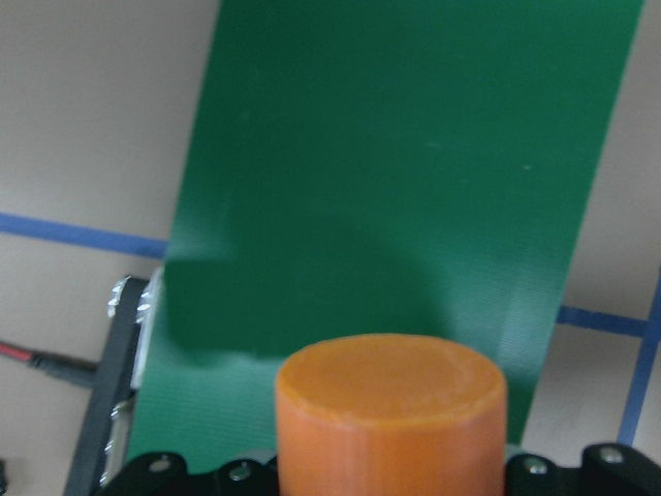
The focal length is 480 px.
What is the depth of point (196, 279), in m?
0.182
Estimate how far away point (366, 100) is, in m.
0.178
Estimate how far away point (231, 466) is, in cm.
11.1
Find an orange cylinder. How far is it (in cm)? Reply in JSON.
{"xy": [384, 413], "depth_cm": 10.1}
